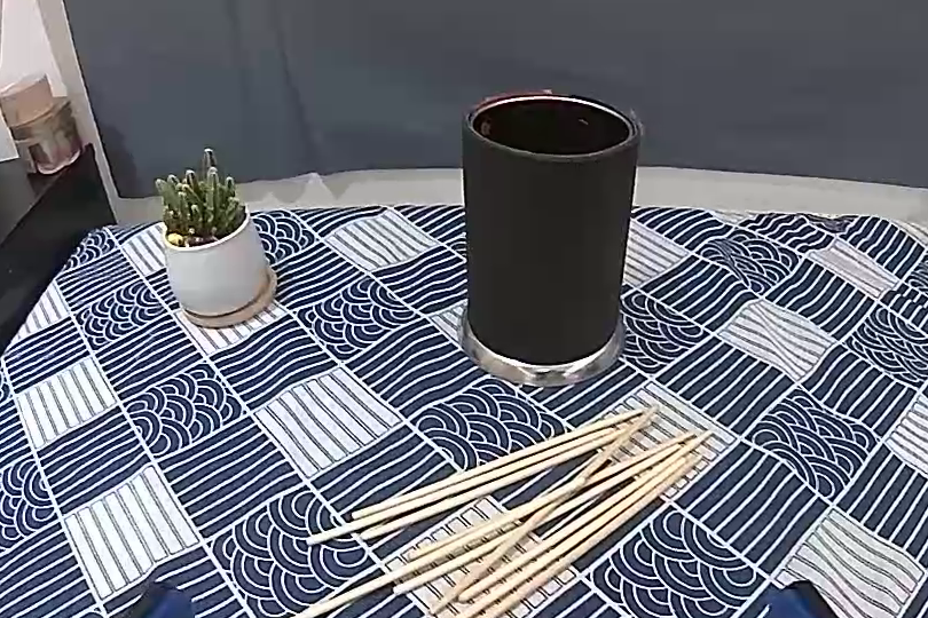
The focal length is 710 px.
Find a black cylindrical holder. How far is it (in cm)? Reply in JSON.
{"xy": [551, 165], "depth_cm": 36.7}
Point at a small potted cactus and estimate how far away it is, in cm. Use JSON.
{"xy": [214, 247], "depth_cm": 47.2}
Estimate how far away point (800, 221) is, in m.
0.612
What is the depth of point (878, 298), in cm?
52.1
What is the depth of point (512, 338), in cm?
45.6
